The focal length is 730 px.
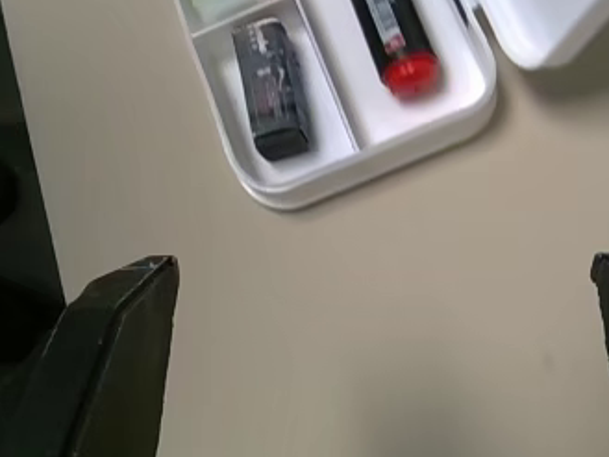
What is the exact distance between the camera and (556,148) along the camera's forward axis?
216 millimetres

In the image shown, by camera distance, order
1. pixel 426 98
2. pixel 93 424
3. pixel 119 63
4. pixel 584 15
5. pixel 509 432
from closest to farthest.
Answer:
pixel 93 424 → pixel 584 15 → pixel 509 432 → pixel 426 98 → pixel 119 63

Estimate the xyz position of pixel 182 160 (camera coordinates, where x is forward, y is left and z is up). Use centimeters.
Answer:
(24.1, 4.0, 2.2)

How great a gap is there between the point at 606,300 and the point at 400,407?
10.1cm

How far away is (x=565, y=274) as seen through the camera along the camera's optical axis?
206 mm

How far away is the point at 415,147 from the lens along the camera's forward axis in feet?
0.720

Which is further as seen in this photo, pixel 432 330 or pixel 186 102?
pixel 186 102

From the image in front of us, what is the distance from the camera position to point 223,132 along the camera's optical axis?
232mm

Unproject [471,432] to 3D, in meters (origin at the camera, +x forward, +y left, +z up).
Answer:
(0.201, -0.047, -0.057)

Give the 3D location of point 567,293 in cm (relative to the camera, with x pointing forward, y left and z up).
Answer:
(20.5, -7.5, -1.8)

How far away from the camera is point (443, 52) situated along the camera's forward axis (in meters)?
0.225

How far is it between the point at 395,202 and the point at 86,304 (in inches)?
5.33

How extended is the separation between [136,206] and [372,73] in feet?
0.287

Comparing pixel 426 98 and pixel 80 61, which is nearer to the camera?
pixel 426 98

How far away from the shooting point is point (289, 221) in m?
0.228

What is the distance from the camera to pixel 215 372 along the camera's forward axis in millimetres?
221

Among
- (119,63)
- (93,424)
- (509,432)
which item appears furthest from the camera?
(119,63)

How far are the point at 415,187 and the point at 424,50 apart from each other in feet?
0.134

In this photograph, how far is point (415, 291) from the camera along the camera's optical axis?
21.4cm

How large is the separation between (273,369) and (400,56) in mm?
100

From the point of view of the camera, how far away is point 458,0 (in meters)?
0.226

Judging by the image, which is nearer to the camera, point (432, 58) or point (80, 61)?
point (432, 58)
